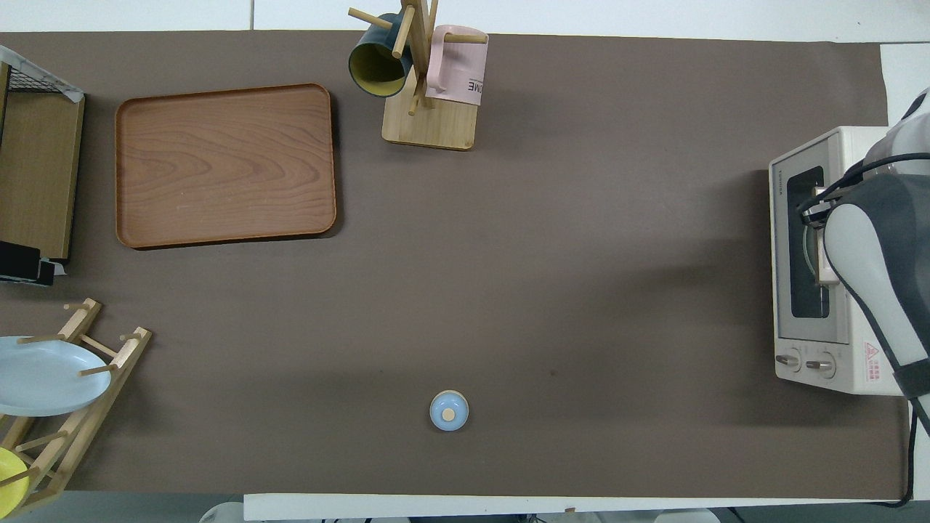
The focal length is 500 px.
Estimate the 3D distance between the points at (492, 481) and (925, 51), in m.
1.069
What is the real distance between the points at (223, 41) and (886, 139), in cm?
96.7
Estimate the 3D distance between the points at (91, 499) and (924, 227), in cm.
208.8
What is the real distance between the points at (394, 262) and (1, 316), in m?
0.668
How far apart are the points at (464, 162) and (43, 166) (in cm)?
71.7
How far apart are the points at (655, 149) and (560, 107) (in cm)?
18.3
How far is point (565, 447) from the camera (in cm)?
82.3
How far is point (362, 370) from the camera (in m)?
0.839
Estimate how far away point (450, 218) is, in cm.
85.6
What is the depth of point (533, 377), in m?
0.839
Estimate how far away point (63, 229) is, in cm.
84.4
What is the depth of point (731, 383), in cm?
83.8
